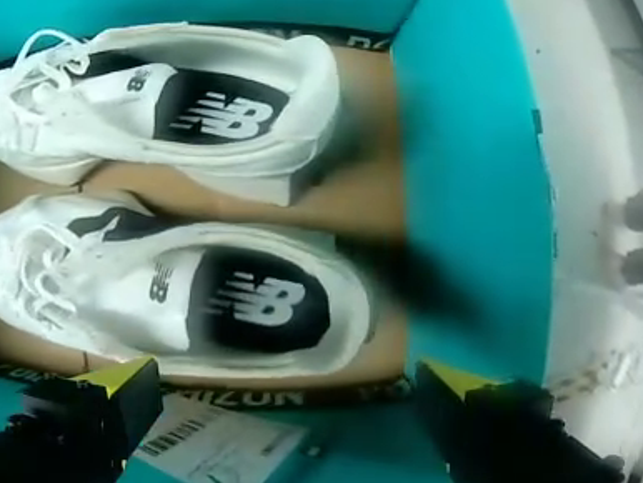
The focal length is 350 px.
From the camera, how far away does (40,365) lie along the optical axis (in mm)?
215

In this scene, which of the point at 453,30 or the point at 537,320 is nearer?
the point at 537,320

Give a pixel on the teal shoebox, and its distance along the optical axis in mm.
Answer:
[477, 152], 160 mm

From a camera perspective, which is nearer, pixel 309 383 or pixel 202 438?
pixel 202 438

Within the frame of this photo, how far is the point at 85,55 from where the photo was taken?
5.75 inches

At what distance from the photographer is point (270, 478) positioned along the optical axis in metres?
0.13

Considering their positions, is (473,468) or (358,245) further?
(358,245)

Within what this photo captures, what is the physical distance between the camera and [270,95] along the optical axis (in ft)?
0.67

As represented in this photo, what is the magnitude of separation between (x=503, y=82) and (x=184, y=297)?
0.576 feet

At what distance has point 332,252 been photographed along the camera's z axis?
0.535 feet

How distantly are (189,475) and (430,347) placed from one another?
0.16 m

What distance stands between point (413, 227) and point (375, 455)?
0.501 feet

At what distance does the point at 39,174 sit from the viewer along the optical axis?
0.20 meters

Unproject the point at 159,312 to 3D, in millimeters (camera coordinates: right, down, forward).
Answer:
(-76, 34, 151)

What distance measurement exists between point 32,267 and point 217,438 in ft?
0.49

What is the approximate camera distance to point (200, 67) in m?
0.19

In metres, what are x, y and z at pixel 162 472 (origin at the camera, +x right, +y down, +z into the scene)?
(-0.072, 0.110, 0.127)

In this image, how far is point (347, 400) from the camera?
0.23 meters
